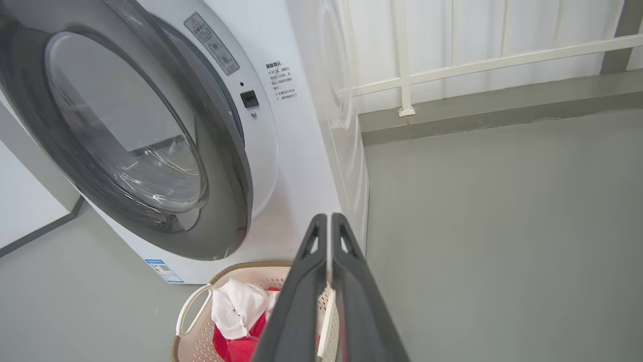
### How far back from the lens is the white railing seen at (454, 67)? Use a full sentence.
From the viewpoint of this photo, the white railing seen at (454, 67) is 1.086 m away.

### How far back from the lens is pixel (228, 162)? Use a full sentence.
From the viewpoint of this photo, pixel (228, 162) is 0.296 m away.

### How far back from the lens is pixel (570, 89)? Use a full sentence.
From the viewpoint of this photo, pixel (570, 89) is 1.005 m away.

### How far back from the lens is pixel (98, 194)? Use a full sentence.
From the viewpoint of this photo, pixel (98, 194) is 0.502 m away.

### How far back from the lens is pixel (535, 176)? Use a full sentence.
From the viewpoint of this photo, pixel (535, 176) is 0.745 m away.

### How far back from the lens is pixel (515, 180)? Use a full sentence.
From the viewpoint of this photo, pixel (515, 180) is 0.760 m away.

